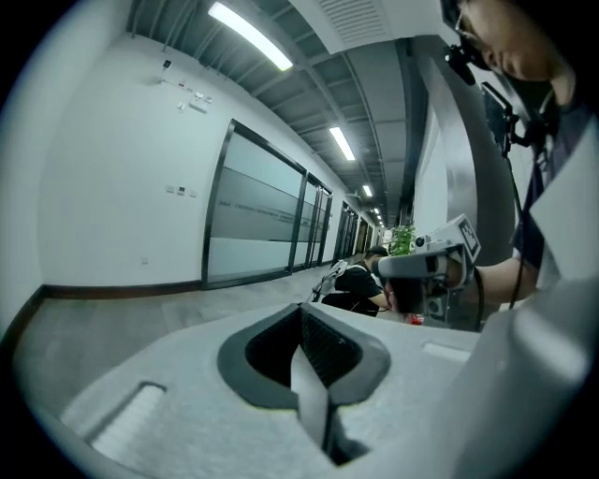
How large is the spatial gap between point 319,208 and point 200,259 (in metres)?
3.137

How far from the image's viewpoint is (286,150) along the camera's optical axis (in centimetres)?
268.8

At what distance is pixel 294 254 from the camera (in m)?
3.321

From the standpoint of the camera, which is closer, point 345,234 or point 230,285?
point 230,285

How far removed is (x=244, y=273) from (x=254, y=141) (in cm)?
227.5

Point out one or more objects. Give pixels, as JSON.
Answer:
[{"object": "dark-framed glass partition", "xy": [262, 216]}]

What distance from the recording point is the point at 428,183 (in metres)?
1.773

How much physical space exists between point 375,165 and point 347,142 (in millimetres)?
1397

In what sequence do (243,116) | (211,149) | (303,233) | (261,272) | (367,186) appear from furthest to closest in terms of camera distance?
1. (367,186)
2. (303,233)
3. (261,272)
4. (243,116)
5. (211,149)

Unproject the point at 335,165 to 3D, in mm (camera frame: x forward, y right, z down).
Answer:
(3938, 1058, -2088)

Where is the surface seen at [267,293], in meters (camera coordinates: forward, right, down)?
(2.118, -0.526, 0.939)

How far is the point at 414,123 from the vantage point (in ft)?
5.100

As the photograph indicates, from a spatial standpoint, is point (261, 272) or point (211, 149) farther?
point (261, 272)

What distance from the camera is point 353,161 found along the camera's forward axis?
352.8cm

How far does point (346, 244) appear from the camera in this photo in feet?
15.752

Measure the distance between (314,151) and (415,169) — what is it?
2629mm

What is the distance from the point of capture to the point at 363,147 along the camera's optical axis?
9.171ft

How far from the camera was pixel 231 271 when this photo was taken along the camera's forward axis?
6.962ft
